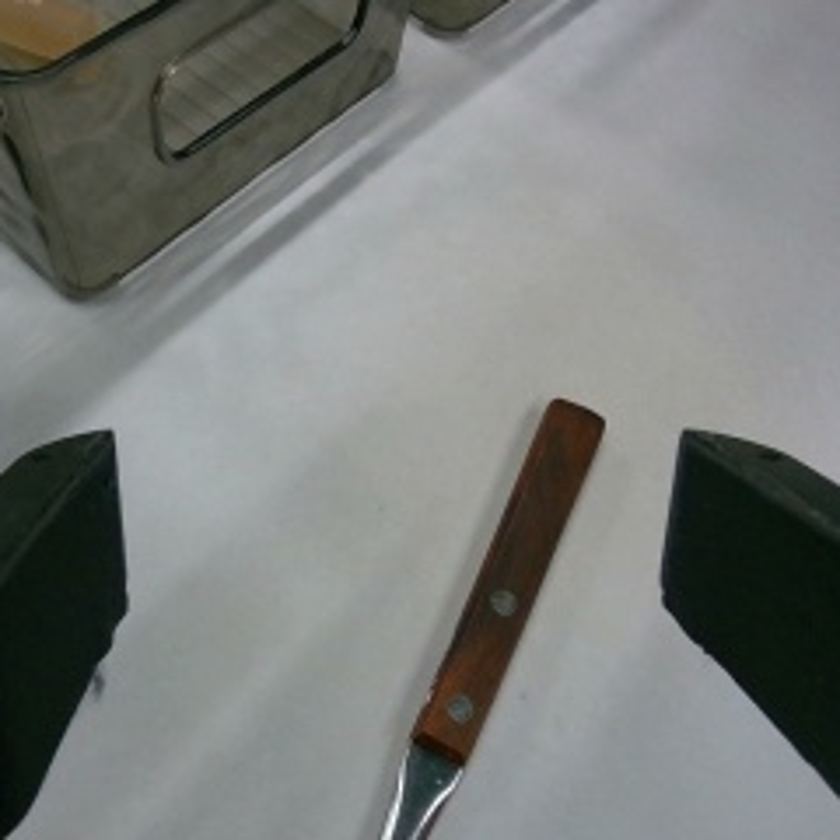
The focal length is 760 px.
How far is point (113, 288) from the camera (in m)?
0.22
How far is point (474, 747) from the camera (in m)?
0.17
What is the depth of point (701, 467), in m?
0.09
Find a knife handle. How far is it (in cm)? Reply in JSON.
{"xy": [568, 432], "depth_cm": 20.2}
